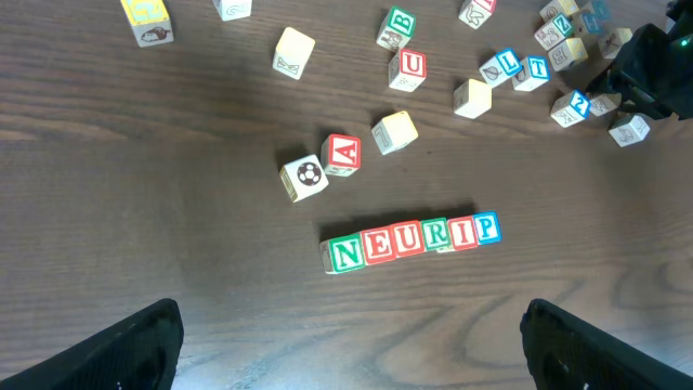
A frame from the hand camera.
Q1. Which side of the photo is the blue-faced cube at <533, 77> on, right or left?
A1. right

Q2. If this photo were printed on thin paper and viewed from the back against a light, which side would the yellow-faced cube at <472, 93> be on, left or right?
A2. left

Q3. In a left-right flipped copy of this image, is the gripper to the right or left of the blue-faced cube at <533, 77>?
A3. right

